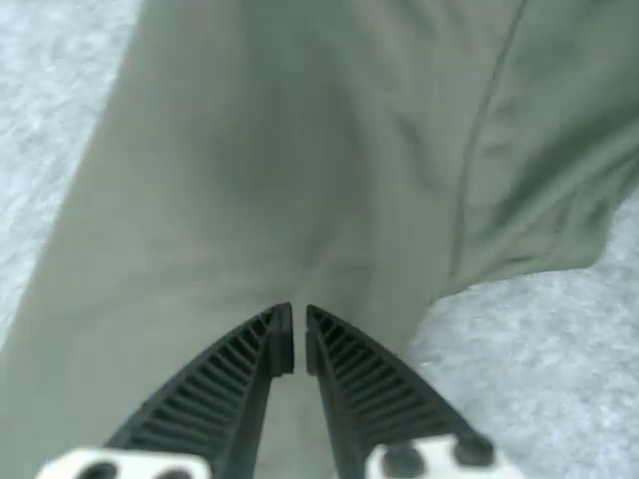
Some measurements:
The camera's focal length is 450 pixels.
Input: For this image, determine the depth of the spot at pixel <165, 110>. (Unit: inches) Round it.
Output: 7 inches
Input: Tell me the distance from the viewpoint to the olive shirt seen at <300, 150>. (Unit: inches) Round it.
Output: 7 inches
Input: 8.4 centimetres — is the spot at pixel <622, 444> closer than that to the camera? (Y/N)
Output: N
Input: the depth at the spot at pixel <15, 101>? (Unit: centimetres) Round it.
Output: 20 centimetres
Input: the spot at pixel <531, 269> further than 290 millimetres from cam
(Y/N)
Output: N
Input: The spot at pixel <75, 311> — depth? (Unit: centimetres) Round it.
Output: 20 centimetres
